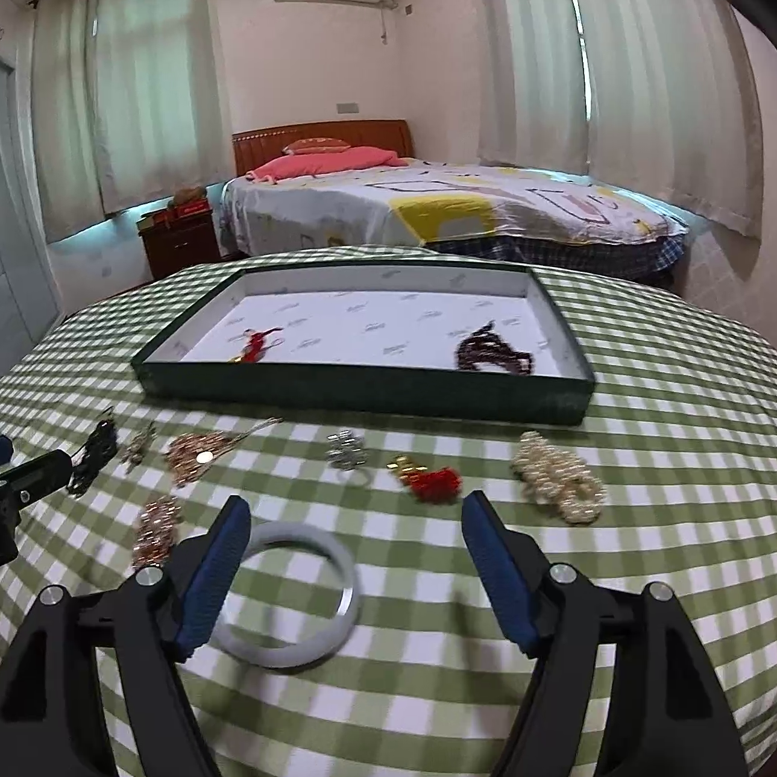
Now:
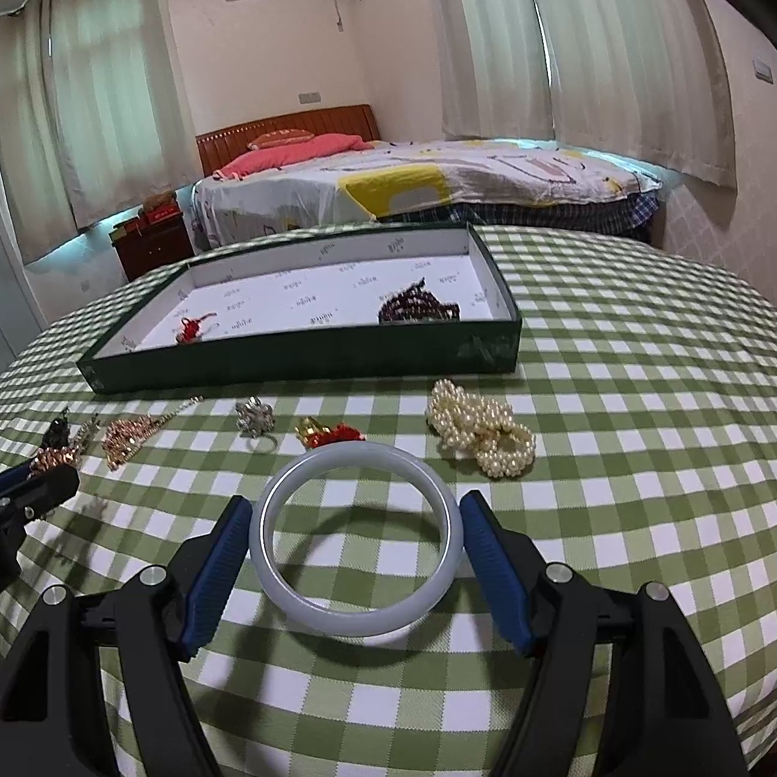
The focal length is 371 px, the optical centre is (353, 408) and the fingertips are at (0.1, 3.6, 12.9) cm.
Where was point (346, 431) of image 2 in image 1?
[448, 474]
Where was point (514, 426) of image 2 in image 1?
[589, 478]
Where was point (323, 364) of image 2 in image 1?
[405, 400]
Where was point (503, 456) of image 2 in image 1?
[582, 505]
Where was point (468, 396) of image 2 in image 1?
[552, 449]
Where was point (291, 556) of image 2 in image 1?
[385, 589]
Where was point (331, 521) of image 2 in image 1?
[434, 558]
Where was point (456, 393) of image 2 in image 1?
[543, 446]
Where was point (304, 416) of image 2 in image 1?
[396, 452]
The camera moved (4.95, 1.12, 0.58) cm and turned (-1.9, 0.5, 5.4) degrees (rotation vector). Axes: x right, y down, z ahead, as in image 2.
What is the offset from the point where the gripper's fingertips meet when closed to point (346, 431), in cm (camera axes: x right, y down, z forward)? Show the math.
Match in image 1: (448, 474)
Lens distortion: small
Without the rotation = (448, 474) rotated by (1.9, -0.5, -5.4) degrees = (449, 452)
Disparity in x = 449 - 346 = 103 px
Pixels from centre = 449 - 353 = 96 px
Depth = (focal length × move right - pixels from centre × move ahead) / disparity = (371 × 4.95 - 96 × 0.58) / 103 = (1836.45 - 55.68) / 103 = 1780.77 / 103 = 17.3 cm
Right of the camera = (x - centre x) × depth / focal length = (346 - 353) × 17.3 / 371 = -0.3 cm
Down from the camera = (y - centre y) × depth / focal length = (431 - 408) × 17.3 / 371 = 1.1 cm
Offset = (right, down, depth) - fingertips = (-0.3, 1.1, 17.3) - (0.1, 3.6, 12.9) = (-0.4, -2.5, 4.4) cm
Would the fingertips close on that exact spot? no
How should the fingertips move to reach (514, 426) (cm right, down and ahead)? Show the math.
Match in image 1: (589, 478)
Lens distortion: too large to triangulate
Depth ≈ 15.4 cm
Right of the camera ≈ 7.2 cm
Down from the camera ≈ 0.8 cm
Offset = (right, down, depth) - fingertips = (7.2, 0.8, 15.4) - (0.1, 3.6, 12.9) = (7.1, -2.8, 2.5) cm
Would the fingertips close on that exact spot? no
